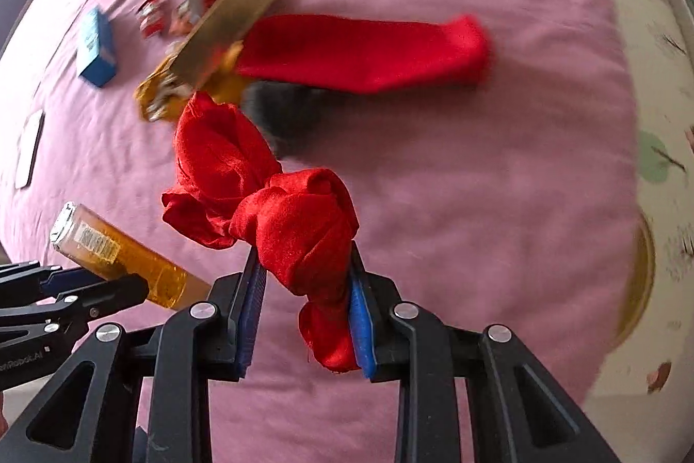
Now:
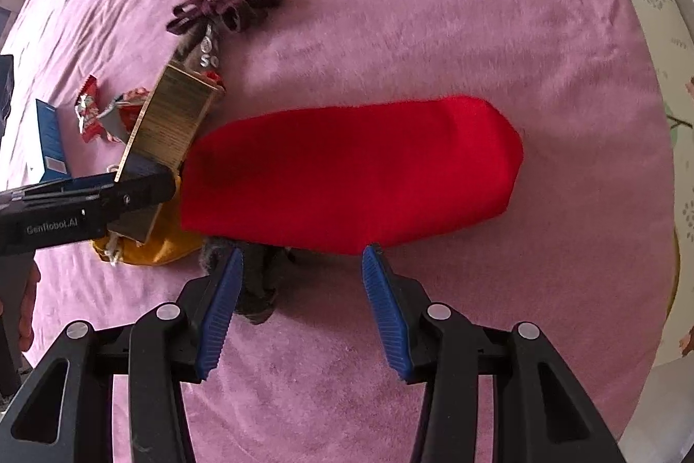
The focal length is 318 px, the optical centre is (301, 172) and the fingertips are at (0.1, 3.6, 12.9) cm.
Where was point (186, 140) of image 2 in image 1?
[250, 22]
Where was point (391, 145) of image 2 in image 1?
[401, 39]
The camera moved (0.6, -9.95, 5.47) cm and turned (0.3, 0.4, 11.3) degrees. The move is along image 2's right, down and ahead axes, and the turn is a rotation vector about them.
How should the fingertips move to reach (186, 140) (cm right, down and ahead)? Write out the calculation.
Same point in image 1: (250, 22)
Lens distortion: too large to triangulate
Depth ≈ 18.6 cm
Right of the camera ≈ -7.1 cm
Down from the camera ≈ -2.0 cm
Offset = (right, down, depth) - fingertips = (-7.1, -2.0, 18.6) - (0.1, 3.6, 12.9) = (-7.2, -5.6, 5.7) cm
Would the fingertips close on that exact spot? no
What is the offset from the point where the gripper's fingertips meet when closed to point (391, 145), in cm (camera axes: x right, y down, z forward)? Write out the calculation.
Same point in image 1: (401, 39)
Lens distortion: too large to triangulate
Depth ≈ 17.0 cm
Right of the camera ≈ 5.0 cm
Down from the camera ≈ -1.5 cm
Offset = (right, down, depth) - fingertips = (5.0, -1.5, 17.0) - (0.1, 3.6, 12.9) = (4.9, -5.1, 4.1) cm
Would the fingertips close on that exact spot? no
